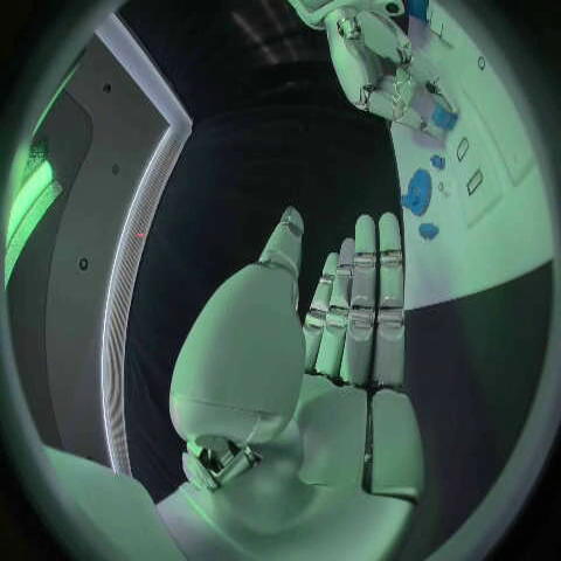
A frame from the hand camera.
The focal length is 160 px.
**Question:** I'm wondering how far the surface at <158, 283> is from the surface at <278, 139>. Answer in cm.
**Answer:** 105.8 centimeters

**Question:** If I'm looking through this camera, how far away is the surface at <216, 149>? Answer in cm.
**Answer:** 101.0 centimeters

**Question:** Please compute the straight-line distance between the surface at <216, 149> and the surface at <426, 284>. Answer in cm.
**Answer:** 136.2 centimeters

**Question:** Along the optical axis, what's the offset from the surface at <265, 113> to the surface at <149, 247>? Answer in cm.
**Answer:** 14.9 centimeters

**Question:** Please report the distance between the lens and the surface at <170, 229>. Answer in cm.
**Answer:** 97.2 centimeters

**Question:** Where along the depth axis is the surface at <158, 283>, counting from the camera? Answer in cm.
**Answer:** 88.4 centimeters

